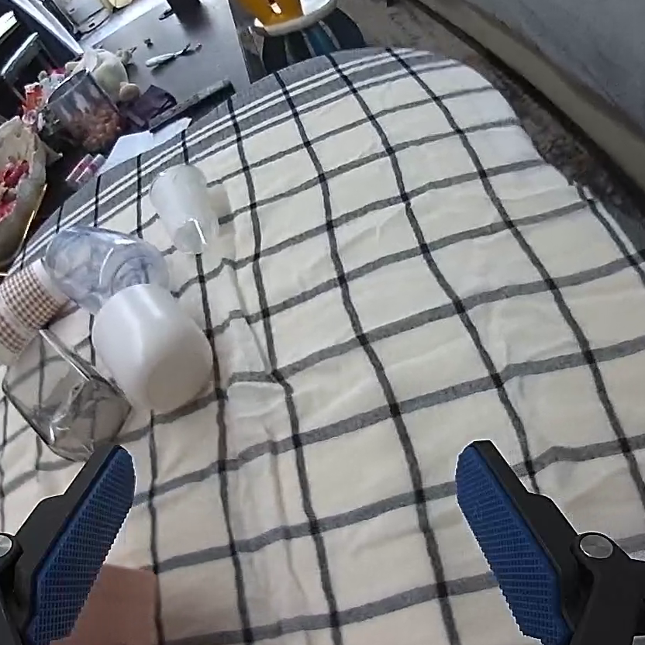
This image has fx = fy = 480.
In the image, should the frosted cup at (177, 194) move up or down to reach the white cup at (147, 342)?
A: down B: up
A: down
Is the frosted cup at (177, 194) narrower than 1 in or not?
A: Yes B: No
B: No
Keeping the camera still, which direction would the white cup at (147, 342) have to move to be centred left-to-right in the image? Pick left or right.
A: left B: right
B: right
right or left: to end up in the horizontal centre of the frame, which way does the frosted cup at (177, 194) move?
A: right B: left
A: right
